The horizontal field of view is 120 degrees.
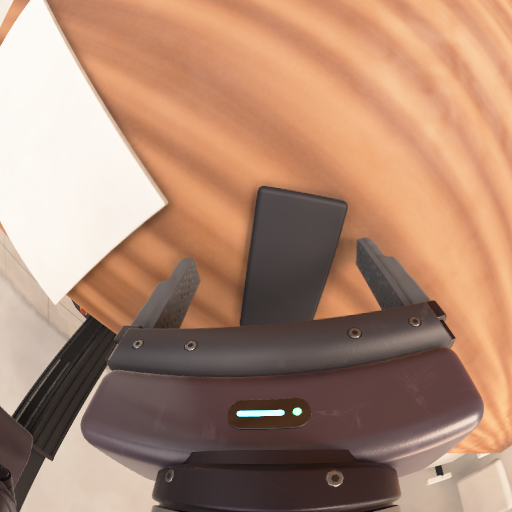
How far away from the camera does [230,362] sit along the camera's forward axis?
0.211 ft

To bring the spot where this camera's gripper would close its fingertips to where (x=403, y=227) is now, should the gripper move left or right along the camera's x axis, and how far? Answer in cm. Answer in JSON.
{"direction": "right", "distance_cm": 9.4}

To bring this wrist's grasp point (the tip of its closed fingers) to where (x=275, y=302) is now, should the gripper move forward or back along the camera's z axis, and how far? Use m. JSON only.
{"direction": "forward", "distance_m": 0.022}

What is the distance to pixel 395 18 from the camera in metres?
0.088

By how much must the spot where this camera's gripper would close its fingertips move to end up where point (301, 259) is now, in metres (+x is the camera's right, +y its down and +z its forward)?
(0.018, -0.001, 0.003)

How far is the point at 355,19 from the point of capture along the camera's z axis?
95 mm

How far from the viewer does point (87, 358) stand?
0.655 m

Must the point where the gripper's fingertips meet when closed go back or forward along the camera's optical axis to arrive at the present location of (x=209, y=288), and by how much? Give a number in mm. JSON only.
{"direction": "forward", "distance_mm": 32}

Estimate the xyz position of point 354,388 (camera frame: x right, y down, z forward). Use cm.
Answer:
(2.3, 3.1, 4.9)

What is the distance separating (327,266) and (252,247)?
54 mm

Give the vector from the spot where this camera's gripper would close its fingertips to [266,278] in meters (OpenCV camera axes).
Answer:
(-0.006, 0.013, 0.013)

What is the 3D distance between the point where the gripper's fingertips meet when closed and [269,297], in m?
0.035

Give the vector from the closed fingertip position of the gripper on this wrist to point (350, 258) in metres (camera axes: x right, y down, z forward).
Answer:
(0.056, -0.001, 0.008)

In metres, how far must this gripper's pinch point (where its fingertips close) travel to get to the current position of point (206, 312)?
0.085

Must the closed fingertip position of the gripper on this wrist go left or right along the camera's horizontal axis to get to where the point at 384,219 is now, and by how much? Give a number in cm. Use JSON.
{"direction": "right", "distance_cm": 7.7}

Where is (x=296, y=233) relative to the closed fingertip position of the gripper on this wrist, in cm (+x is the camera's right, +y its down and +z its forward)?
(1.3, -1.8, -0.5)

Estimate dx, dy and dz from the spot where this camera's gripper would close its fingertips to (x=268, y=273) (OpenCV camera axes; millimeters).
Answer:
(-4, 9, 11)

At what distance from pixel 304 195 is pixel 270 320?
0.337 feet

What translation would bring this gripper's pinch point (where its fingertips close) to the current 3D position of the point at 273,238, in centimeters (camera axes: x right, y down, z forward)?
(-0.2, -1.5, -0.2)

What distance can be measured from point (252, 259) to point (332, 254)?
5.6cm
